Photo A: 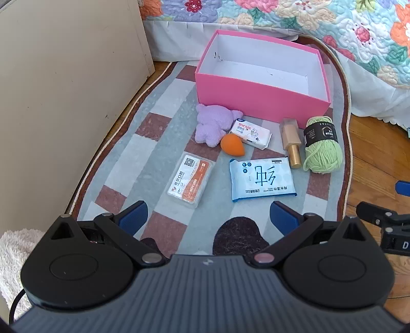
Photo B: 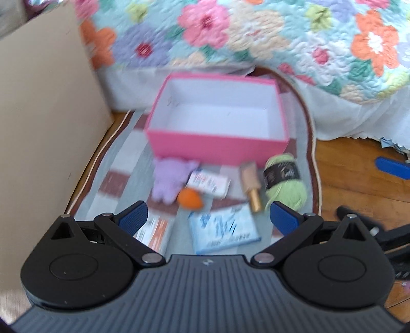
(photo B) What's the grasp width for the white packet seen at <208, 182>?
roughly 4.8 cm
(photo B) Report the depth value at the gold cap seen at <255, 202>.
roughly 37.1 cm
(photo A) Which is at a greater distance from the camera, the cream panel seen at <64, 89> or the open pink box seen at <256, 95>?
the open pink box
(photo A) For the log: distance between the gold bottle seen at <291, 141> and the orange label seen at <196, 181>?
roughly 20.9 cm
